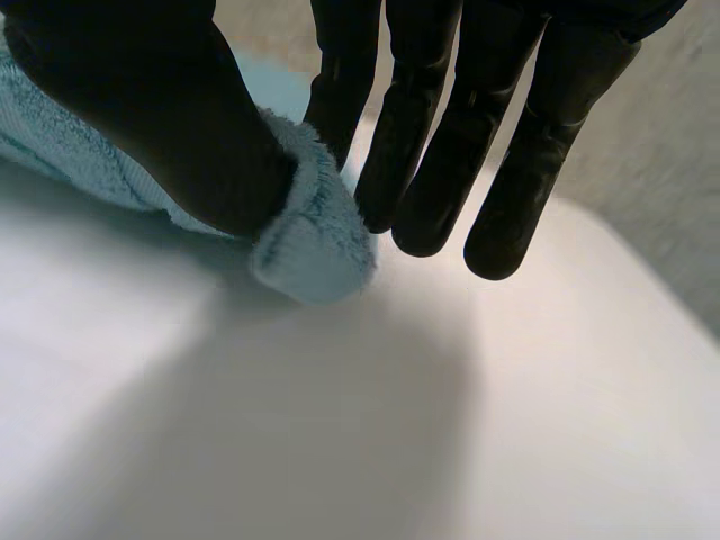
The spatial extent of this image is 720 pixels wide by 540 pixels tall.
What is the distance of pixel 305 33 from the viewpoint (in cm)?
57.4

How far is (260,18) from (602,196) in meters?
0.510

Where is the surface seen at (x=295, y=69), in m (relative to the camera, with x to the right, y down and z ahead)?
(-0.082, -0.265, 0.594)

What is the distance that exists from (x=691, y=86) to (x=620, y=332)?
0.434 metres

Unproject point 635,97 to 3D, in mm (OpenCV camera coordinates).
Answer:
(339, -205, 533)

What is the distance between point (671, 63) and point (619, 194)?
159 mm

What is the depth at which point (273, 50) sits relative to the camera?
590 millimetres

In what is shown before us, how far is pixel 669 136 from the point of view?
0.544 m

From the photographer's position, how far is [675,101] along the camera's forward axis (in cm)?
52.7

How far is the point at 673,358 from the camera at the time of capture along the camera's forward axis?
0.260 metres

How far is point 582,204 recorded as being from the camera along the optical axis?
1.959ft

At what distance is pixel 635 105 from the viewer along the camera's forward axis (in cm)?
53.7

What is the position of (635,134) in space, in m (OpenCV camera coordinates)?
(0.350, -0.165, 0.550)

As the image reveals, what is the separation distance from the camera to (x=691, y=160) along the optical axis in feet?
1.803

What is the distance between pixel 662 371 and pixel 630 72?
0.438 metres

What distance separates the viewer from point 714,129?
53.0 centimetres

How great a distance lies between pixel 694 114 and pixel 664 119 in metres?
0.032

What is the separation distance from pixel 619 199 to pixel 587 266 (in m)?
0.296
